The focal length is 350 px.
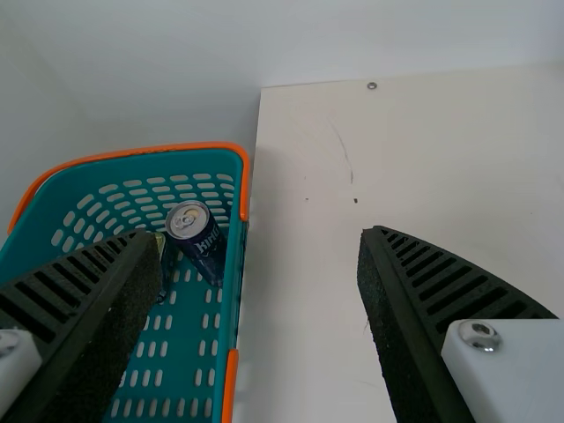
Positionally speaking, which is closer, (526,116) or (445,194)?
(445,194)

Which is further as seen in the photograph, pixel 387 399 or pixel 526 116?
pixel 526 116

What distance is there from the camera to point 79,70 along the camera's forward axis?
1.740ft

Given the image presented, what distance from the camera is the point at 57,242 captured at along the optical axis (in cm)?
42.6

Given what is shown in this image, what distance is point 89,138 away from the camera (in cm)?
61.2

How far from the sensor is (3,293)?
0.080 meters

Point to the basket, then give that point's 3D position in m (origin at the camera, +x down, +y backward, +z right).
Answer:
(233, 281), at (0.067, -0.307, -0.044)

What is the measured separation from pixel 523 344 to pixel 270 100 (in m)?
0.502

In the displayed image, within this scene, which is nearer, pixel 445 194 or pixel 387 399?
pixel 387 399

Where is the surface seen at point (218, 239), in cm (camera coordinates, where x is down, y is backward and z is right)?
(4.1, -43.1, -7.9)

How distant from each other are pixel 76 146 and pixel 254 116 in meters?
0.309

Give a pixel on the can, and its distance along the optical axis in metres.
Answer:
[204, 244], 0.411 metres

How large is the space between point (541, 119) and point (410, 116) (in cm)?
16.1

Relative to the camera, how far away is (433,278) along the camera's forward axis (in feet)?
0.294

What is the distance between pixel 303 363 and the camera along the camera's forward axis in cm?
32.0

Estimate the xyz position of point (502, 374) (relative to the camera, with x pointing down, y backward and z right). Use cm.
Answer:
(3.0, -6.0, 3.9)

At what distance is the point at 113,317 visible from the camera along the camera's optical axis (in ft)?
0.275

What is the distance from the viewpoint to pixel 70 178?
44.5 cm

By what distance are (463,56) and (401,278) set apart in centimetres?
51.2
